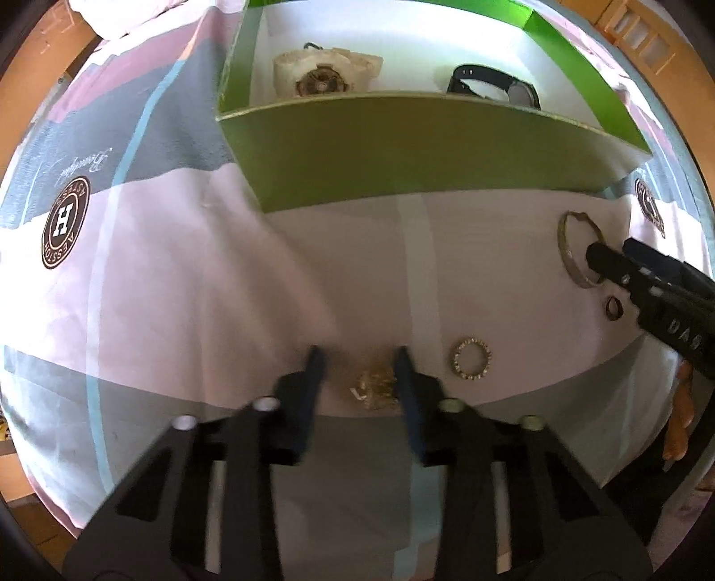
- I want to know how far pixel (284, 335) is from the camera.
- It's 4.8 inches away.
- How far does pixel (203, 335) lie from the point of view of this shot?
- Roughly 4.7 inches from the viewpoint.
- Pixel (243, 185) is how far from the camera?
- Around 5.3 inches.
- At what distance from the camera does pixel (400, 235) appear?
- 5.3 inches, roughly.
